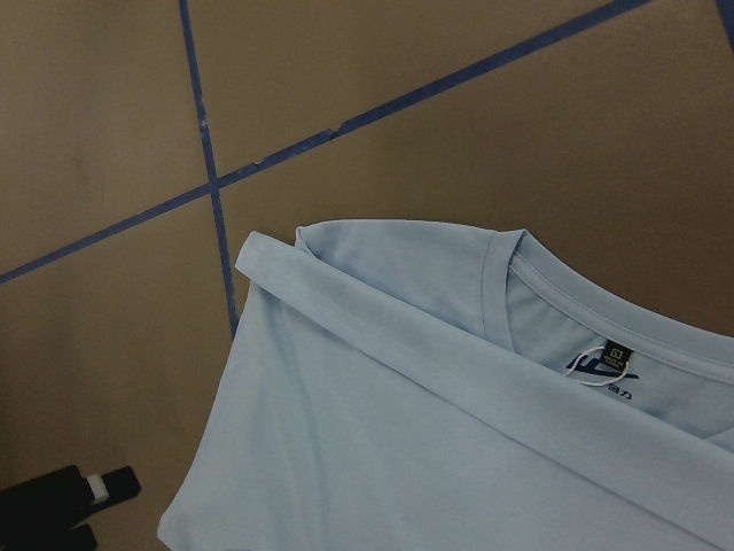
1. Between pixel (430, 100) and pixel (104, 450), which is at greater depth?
Pixel (104, 450).
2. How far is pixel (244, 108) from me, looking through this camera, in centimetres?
About 46.5cm.
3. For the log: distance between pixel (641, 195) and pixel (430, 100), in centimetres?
About 15.7cm.
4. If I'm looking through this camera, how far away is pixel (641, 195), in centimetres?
About 31.7cm.
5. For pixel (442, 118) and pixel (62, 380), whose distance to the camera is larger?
Pixel (62, 380).
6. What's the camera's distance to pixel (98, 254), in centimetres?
About 54.4cm.
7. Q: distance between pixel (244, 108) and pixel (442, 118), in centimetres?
About 18.6cm.
